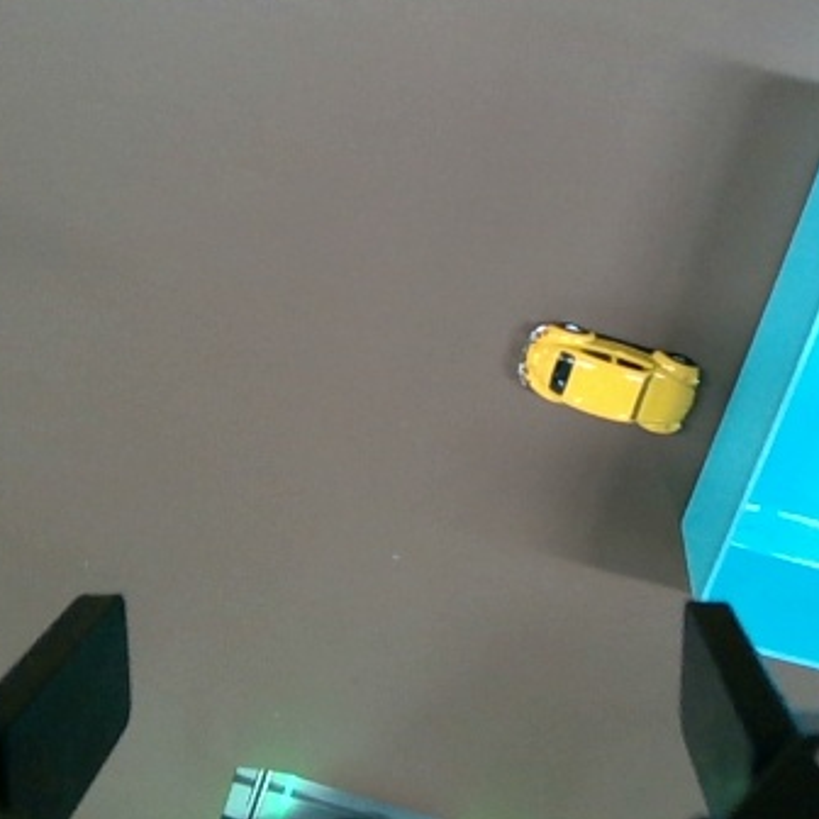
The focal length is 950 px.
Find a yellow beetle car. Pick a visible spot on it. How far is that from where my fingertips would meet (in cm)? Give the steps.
Where the fingertips would meet: pixel (413, 622), depth ≈ 16.4 cm
Yellow beetle car: pixel (610, 383), depth ≈ 55.5 cm
Ahead = object depth - fingertip depth = 55.5 - 16.4 = 39.1 cm
Right of the fingertips ≈ 9.0 cm
Down from the fingertips ≈ 0.2 cm
Total distance = √(ahead² + right² + down²) = √(39.1² + 9.0² + 0.2²) = 40.1 cm
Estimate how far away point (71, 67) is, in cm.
55.0
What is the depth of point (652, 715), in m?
0.658
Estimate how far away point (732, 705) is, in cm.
11.7
